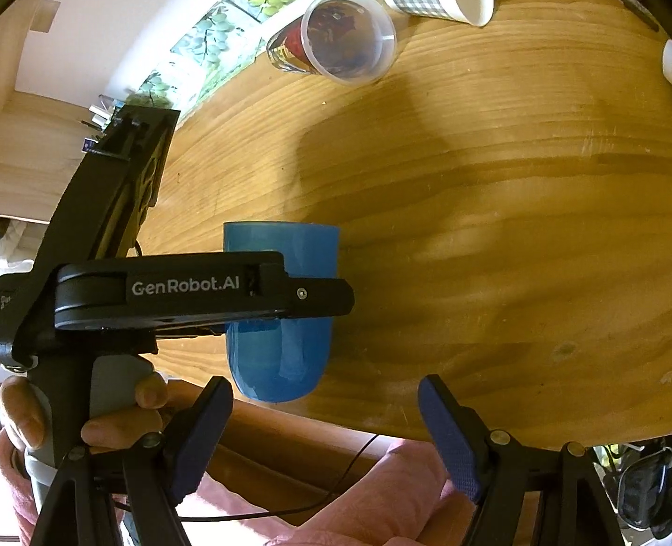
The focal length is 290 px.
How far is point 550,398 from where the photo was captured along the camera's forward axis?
0.11 m

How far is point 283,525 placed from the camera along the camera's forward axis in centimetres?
54.0

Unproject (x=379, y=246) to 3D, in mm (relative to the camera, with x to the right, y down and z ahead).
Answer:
(28, -18, 186)

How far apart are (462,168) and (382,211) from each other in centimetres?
6.1

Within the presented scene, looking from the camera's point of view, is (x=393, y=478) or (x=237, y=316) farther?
(x=393, y=478)

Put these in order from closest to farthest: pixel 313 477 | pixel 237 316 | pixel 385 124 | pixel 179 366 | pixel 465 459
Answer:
pixel 465 459 < pixel 237 316 < pixel 385 124 < pixel 179 366 < pixel 313 477

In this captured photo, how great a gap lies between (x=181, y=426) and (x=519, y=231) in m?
0.18

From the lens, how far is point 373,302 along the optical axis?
0.18m

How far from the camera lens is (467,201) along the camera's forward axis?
0.16m

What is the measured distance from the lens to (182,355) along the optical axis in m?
0.30

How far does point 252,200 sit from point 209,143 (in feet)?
0.53

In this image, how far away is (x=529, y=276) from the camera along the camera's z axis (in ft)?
0.44

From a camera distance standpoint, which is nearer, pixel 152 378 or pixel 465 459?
pixel 465 459

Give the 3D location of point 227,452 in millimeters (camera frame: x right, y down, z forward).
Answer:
(-546, 895, 1180)

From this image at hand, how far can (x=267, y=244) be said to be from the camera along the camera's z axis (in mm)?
135

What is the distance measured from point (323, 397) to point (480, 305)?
0.399 ft

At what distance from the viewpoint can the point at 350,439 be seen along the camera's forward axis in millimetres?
922

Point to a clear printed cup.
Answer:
(336,35)
